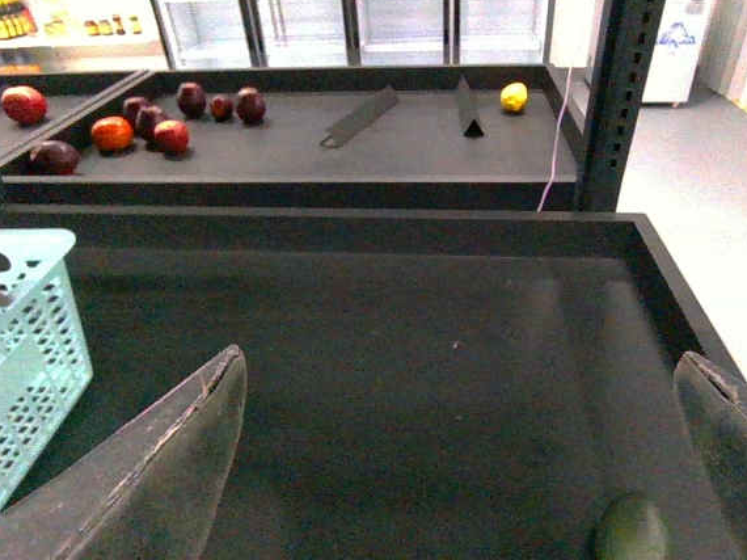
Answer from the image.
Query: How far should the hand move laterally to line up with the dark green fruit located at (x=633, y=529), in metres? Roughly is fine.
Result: From here, 0.17 m right.
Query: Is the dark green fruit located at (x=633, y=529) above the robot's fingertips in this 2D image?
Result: No.
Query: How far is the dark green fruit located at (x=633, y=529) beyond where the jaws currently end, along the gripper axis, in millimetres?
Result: 178 mm more.
